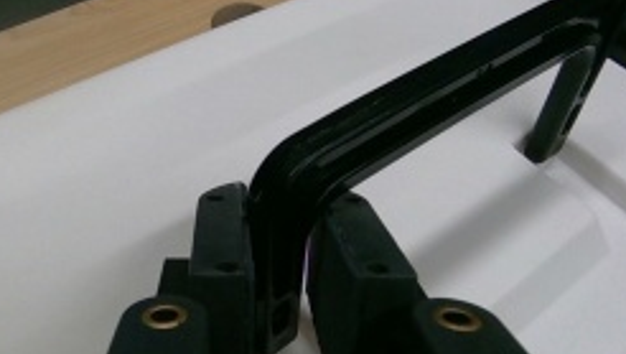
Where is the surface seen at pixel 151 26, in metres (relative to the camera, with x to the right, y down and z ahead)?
(-0.115, -0.107, 0.385)

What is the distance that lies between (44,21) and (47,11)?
1.077 m

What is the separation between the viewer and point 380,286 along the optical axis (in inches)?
3.07

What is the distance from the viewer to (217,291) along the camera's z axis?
0.249 ft

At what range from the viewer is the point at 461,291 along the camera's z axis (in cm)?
17.3

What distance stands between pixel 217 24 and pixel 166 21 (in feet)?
0.120

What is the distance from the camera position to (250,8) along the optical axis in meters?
0.414

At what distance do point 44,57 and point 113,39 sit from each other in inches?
1.90

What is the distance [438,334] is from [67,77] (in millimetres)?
334

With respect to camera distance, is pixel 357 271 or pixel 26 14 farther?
pixel 26 14

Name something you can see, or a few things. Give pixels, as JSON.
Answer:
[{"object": "black handle", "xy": [433, 95]}]

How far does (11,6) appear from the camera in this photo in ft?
4.214

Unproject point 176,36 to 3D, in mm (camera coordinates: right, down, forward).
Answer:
(-96, -98, 382)

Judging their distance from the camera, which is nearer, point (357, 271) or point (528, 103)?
point (357, 271)

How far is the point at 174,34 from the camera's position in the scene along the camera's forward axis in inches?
15.12

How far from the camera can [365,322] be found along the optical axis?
7.8cm

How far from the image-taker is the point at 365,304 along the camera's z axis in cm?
7.8
